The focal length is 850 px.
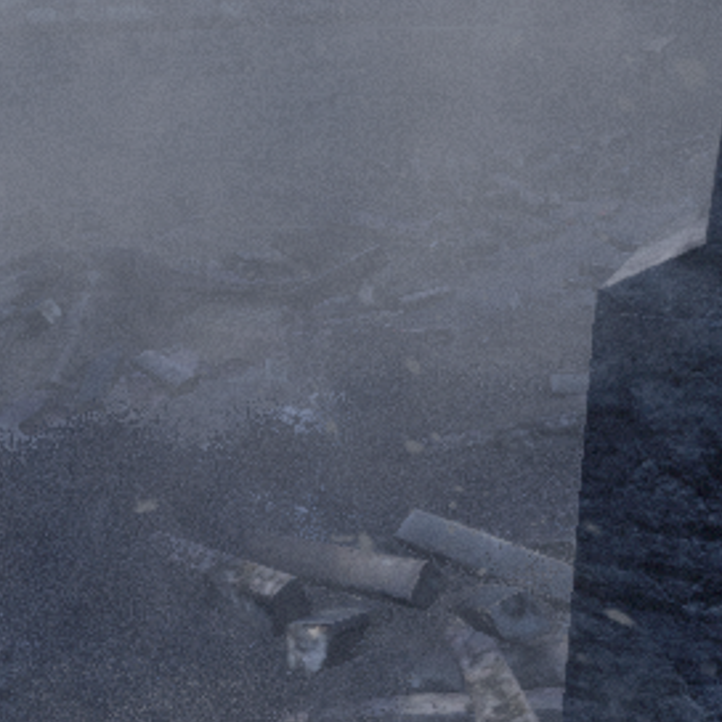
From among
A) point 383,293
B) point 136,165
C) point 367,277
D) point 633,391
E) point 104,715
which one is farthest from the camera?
point 136,165

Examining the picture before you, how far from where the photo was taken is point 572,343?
719cm

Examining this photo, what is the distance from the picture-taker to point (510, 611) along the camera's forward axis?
11.0 ft

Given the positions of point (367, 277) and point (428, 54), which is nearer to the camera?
point (367, 277)

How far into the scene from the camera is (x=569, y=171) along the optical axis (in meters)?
14.4

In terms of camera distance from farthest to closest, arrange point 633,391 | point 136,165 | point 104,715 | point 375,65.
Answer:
point 375,65 > point 136,165 > point 104,715 > point 633,391

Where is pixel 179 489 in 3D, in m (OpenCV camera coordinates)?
(-1.10, 0.79, 5.02)

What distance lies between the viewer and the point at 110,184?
1433cm

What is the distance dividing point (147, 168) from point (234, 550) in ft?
37.4

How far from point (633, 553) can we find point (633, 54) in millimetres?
17897

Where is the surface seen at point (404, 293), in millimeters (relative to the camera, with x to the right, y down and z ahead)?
(444, -694, 9189)

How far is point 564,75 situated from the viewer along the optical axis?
65.2 ft

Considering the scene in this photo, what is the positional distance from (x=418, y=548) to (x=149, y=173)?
38.7 feet

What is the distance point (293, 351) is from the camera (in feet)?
25.2

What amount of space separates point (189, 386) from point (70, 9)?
898 centimetres

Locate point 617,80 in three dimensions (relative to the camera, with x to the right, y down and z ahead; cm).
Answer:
(534, -582, 1858)

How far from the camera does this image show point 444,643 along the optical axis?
3744 mm

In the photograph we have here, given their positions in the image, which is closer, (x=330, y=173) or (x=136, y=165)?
(x=136, y=165)

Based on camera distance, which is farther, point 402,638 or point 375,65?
point 375,65

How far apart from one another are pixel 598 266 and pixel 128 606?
281 inches

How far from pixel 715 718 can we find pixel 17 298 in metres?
7.04

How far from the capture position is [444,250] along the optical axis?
1063cm

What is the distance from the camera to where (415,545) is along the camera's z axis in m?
4.22
